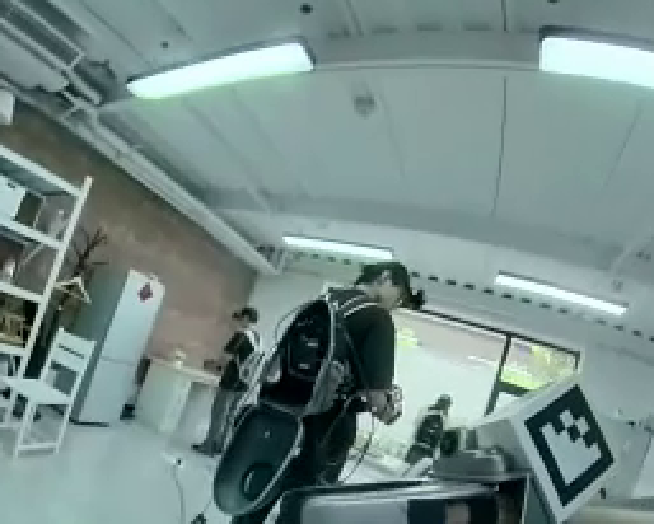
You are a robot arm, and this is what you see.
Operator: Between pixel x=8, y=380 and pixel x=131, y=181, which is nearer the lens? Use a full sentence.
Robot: Between pixel x=131, y=181 and pixel x=8, y=380, the one more in the foreground is pixel x=8, y=380.
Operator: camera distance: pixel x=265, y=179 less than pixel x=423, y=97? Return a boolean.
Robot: False
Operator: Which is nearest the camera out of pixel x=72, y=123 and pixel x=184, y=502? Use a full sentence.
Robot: Of pixel x=184, y=502 and pixel x=72, y=123, the one nearer the lens is pixel x=184, y=502.
